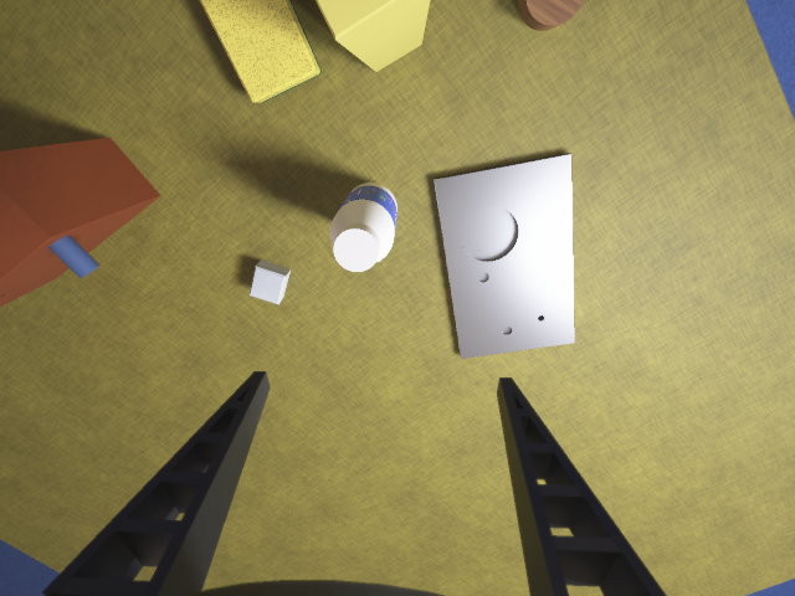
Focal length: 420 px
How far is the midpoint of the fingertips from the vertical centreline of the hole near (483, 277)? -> 0.107m
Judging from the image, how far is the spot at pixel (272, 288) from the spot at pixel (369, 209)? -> 0.151m
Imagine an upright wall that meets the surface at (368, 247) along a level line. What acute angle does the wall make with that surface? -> 90°
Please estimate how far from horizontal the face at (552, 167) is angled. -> 0°
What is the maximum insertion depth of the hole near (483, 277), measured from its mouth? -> 0.003m
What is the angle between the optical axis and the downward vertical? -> 25°
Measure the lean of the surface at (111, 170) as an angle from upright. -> 0°
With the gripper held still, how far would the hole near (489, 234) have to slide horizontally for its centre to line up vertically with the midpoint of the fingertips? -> 0.086m
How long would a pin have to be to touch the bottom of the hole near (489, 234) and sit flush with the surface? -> 0.005m
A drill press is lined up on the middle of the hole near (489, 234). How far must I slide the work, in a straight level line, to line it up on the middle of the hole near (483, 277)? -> 0.042m
